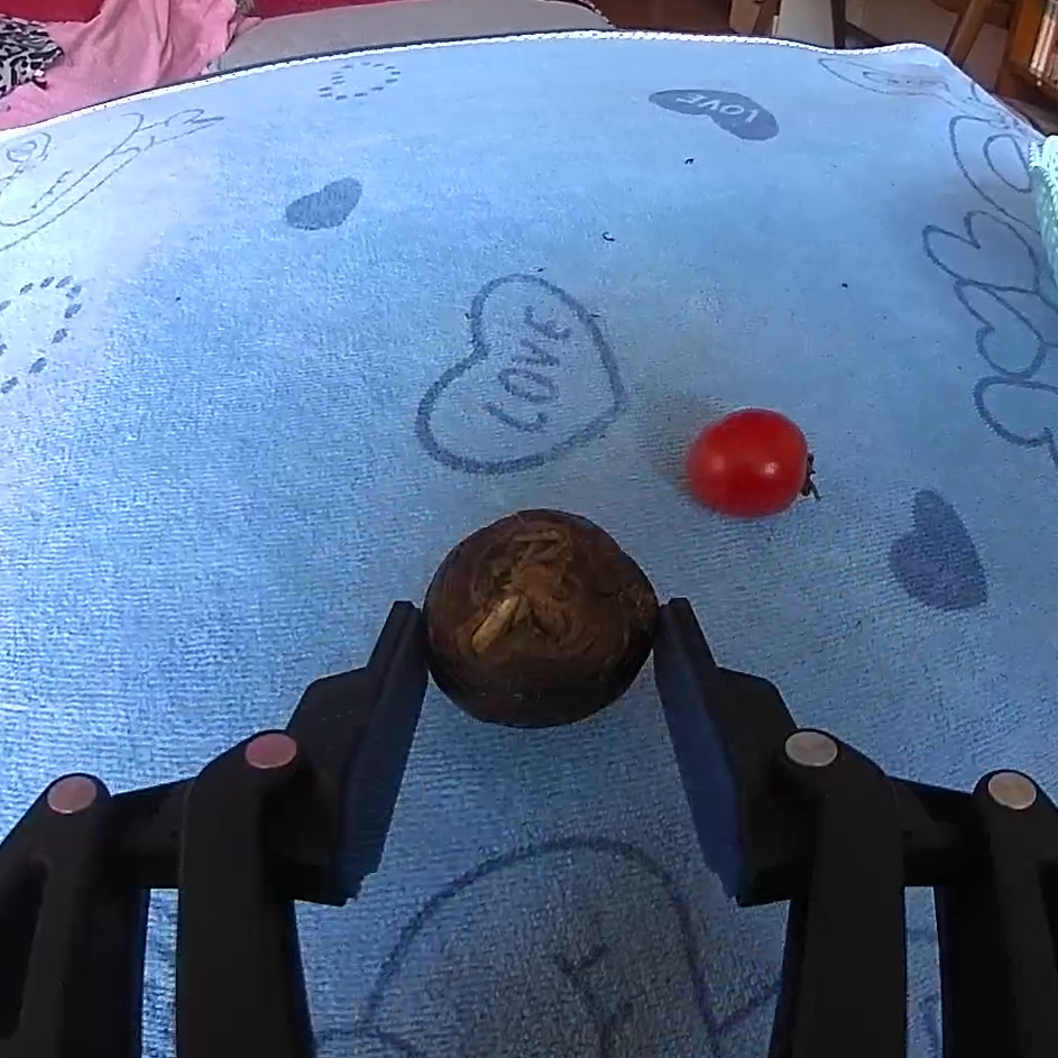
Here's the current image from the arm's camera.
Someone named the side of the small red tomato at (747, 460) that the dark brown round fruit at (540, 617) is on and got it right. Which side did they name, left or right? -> left
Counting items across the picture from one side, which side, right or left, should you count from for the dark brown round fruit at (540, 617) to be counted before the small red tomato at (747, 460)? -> left
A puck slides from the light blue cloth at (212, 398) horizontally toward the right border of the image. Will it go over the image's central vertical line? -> yes
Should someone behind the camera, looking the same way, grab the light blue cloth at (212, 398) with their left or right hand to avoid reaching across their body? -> left
